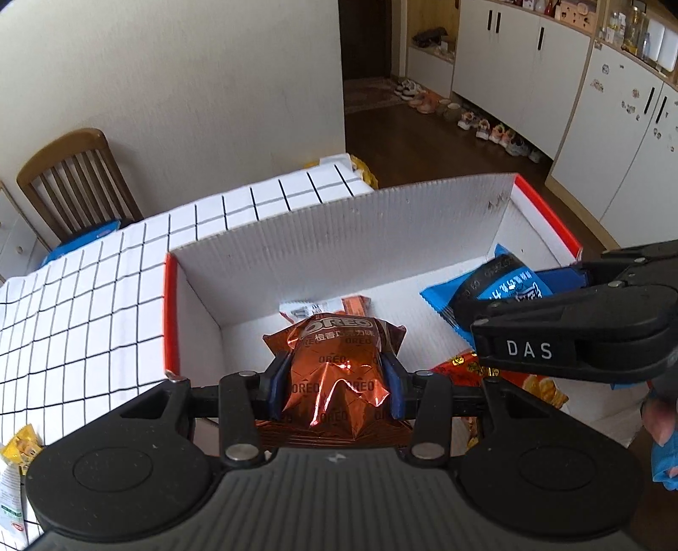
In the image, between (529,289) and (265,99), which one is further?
(265,99)

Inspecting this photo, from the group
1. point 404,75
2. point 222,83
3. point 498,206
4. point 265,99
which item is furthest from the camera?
point 404,75

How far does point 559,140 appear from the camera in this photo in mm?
1263

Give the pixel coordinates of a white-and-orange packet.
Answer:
(321,305)

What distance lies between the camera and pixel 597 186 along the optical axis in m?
1.145

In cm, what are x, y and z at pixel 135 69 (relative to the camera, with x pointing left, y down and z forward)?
(58.0, -61.8, 62.3)

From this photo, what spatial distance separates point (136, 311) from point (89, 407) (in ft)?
0.383

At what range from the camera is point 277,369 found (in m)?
0.112

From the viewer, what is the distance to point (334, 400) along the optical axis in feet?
0.361

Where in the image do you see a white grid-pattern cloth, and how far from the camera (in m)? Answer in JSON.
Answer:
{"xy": [85, 296], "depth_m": 0.300}

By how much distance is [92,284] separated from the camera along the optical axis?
0.311 m

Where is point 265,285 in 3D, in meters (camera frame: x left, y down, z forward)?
(0.055, 0.003, 0.241)

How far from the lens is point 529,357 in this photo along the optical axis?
9.9cm

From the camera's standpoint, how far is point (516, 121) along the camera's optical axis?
150.1cm

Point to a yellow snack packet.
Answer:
[21,444]

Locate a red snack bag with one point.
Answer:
(514,380)

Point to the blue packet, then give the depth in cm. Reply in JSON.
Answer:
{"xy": [495, 288], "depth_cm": 16.8}

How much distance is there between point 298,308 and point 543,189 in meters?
1.819

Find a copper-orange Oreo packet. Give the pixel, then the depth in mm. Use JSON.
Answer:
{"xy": [336, 368], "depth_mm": 117}

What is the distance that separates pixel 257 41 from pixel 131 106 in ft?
1.405

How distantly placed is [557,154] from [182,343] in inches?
74.54

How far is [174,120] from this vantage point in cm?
81.1

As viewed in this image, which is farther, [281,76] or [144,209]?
[144,209]
